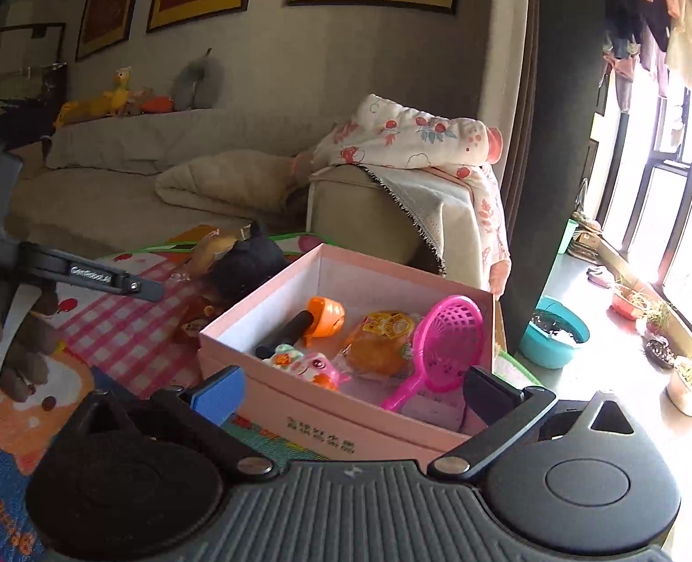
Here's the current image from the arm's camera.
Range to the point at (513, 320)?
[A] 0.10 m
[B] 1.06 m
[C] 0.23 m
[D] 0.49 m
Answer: [B] 1.06 m
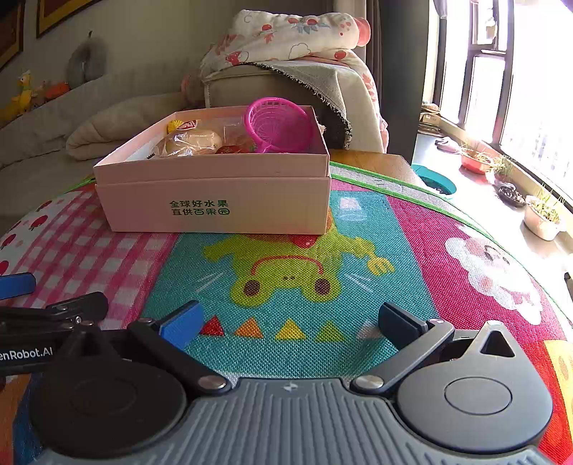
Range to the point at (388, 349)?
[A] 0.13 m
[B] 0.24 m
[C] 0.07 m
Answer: [A] 0.13 m
